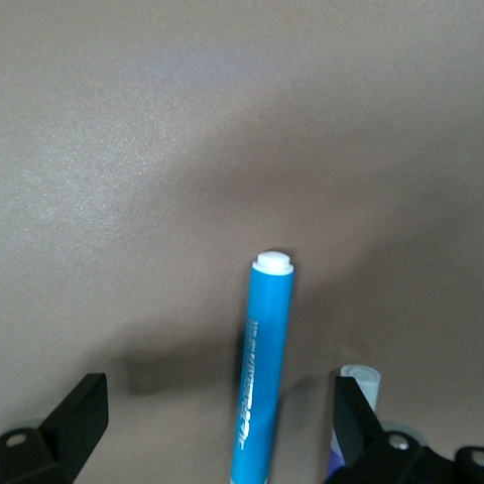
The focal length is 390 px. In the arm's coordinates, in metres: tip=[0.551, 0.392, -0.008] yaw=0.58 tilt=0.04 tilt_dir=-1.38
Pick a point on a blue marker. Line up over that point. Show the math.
Blue marker: at (263, 368)
Spot straight below the gripper: (224, 385)
Error right in the image ≈ 0.017 m
Error up in the image ≈ 0.013 m
Image right, in the arm's axes = (cos(yaw), sin(yaw)) = (cos(0.58), sin(0.58)) = (0.836, 0.548)
Image up, in the arm's axes = (-sin(yaw), cos(yaw)) = (-0.548, 0.836)
Move = error right · image right + error up · image up = 0.017 · (0.836, 0.548) + 0.013 · (-0.548, 0.836) = (0.007, 0.020) m
Target = tip + move = (0.551, 0.392) + (0.007, 0.020) = (0.558, 0.412) m
Length of the move = √(0.007² + 0.020²) = 0.021 m
Already lined up (within 0.02 m)? 0.021 ≥ 0.02, so no
